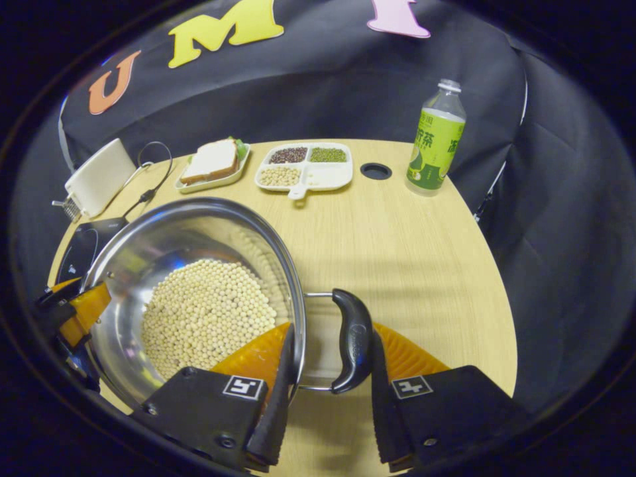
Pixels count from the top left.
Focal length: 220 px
I'm checking: the spot at pixel (179,177) further than 200 millimeters from the camera? (Y/N)
Y
How far off is the spot at pixel (275,101) from whoever took this picture?
458 millimeters
What's the range from the camera to the spot at pixel (203,373)?
64 millimeters
Is the spot at pixel (309,349) further away from the camera than the spot at pixel (349,175)? (Y/N)
N
Say the depth of the spot at pixel (209,171).
337 millimeters
I want to know how far the spot at pixel (209,171) is from the spot at pixel (203,373).
372 millimeters
Let me check the distance from the spot at pixel (265,216) to the spot at pixel (309,349).
212 millimeters
